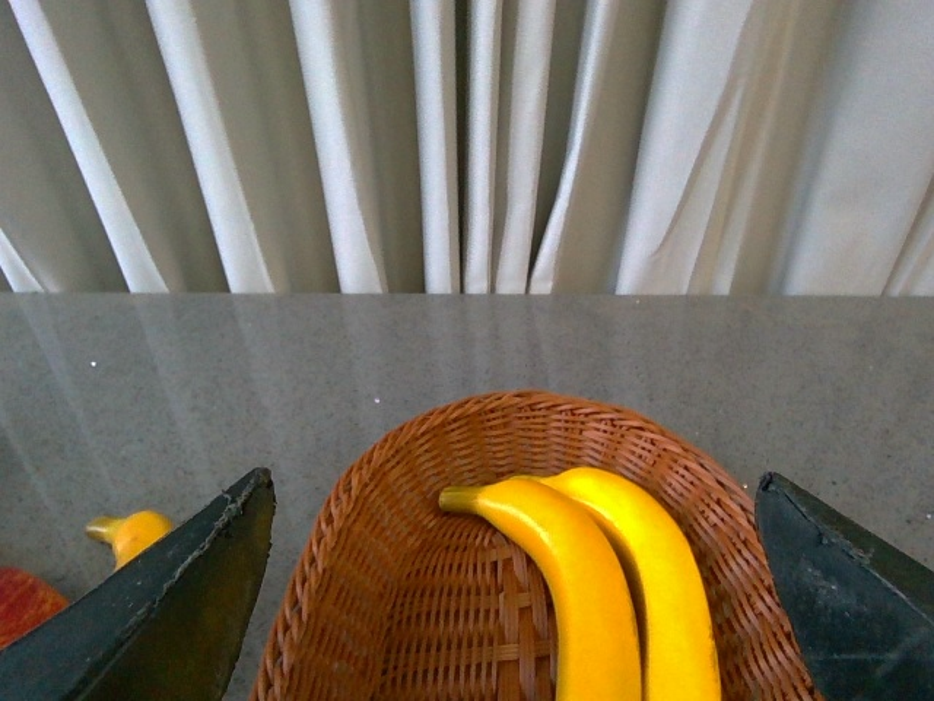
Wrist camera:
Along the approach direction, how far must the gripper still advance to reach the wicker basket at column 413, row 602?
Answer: 13.6 centimeters.
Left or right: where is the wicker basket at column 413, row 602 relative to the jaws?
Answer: Left.
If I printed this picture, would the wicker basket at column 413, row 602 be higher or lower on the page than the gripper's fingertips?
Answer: Lower.
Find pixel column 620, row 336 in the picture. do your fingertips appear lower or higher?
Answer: Lower.
